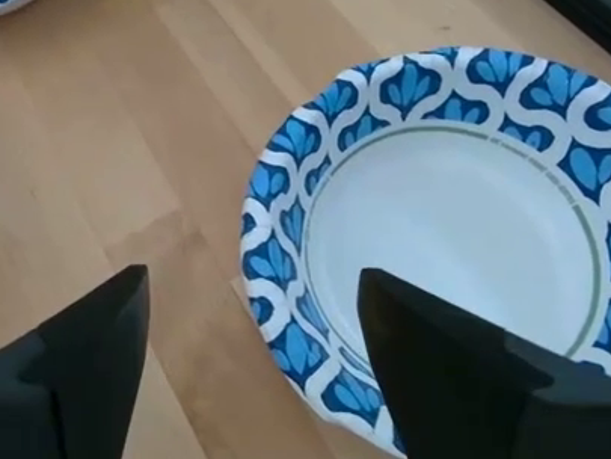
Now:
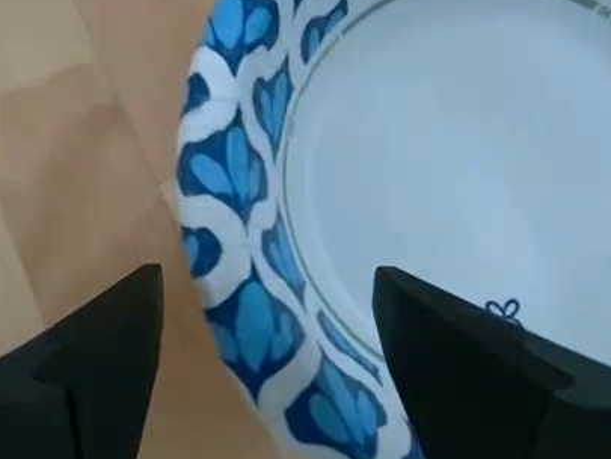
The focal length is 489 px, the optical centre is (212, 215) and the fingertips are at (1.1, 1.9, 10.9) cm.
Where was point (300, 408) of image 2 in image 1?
[329, 392]
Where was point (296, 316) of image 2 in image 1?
[322, 345]
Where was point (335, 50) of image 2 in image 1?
[328, 186]
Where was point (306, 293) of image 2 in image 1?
[330, 335]
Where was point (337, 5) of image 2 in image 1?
[323, 160]
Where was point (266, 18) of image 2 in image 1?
[281, 178]
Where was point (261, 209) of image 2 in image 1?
[294, 285]
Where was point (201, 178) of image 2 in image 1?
[256, 269]
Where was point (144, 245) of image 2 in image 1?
[224, 321]
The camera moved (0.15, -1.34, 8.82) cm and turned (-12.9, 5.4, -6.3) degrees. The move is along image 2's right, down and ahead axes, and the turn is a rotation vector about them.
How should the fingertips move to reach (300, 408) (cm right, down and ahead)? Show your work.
Match in image 1: (329, 392)
Lens distortion: small
Corrected for the turn = (329, 392) rotated by (12.9, -5.4, 6.3) degrees = (263, 282)
Disparity in y = 282 − 408 = -126 px
Pixels from centre = 282 − 215 = 67 px
Depth = (focal length × move down − pixels from centre × move ahead) ÷ disparity = (489 × (-1.34) − 67 × 8.82) ÷ (-126) = (-655.26 − 590.94) ÷ (-126) = -1246.2 ÷ (-126) = 9.9 cm
Right of the camera = (x − centre x) × depth ÷ focal length = (300 − 212) × 9.9 ÷ 489 = 1.8 cm
Down from the camera = (y − centre y) × depth ÷ focal length = (408 − 215) × 9.9 ÷ 489 = 3.9 cm
Offset = (right, down, depth) − fingertips = (1.8, 3.9, 9.9) − (1.1, 1.9, 10.9) = (0.7, 2.0, -1.0) cm
Would the fingertips close on that exact spot? maybe
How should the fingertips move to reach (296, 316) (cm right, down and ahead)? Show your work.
Match in image 1: (322, 345)
Lens distortion: small
Corrected for the turn = (322, 345) rotated by (12.9, -5.4, 6.3) degrees = (263, 239)
Disparity in y = 239 − 316 = -77 px
Pixels from centre = 239 − 215 = 24 px
Depth = (focal length × move down − pixels from centre × move ahead) ÷ disparity = (489 × (-1.34) − 24 × 8.82) ÷ (-77) = (-655.26 − 211.68) ÷ (-77) = -866.94 ÷ (-77) = 11.3 cm
Right of the camera = (x − centre x) × depth ÷ focal length = (296 − 212) × 11.3 ÷ 489 = 1.9 cm
Down from the camera = (y − centre y) × depth ÷ focal length = (316 − 215) × 11.3 ÷ 489 = 2.3 cm
Offset = (right, down, depth) − fingertips = (1.9, 2.3, 11.3) − (1.1, 1.9, 10.9) = (0.8, 0.4, 0.4) cm
Would the fingertips close on that exact spot? yes
